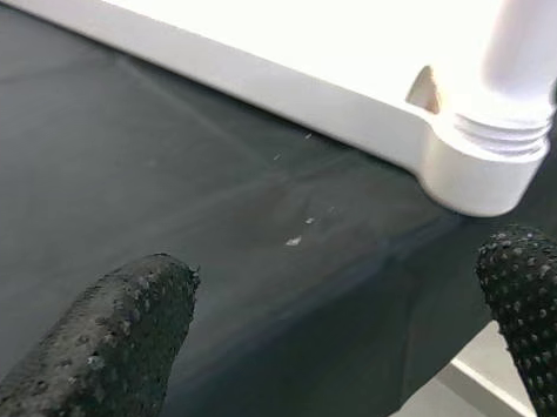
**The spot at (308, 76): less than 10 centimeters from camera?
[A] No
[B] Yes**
[A]

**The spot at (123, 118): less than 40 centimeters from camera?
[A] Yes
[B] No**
[A]

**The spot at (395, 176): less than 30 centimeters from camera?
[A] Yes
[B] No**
[A]

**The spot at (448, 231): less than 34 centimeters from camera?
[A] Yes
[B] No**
[A]

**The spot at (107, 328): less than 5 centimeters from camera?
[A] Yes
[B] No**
[B]

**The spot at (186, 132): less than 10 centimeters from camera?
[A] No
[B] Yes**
[A]

